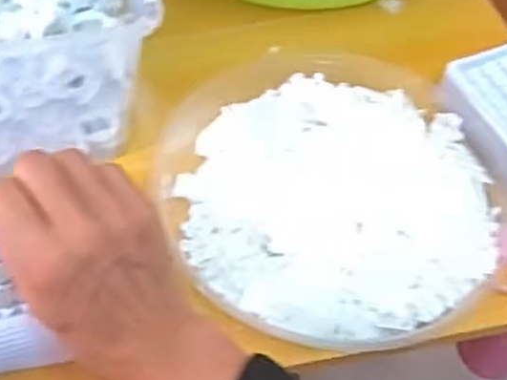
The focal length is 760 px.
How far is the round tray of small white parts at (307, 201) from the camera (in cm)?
52.9
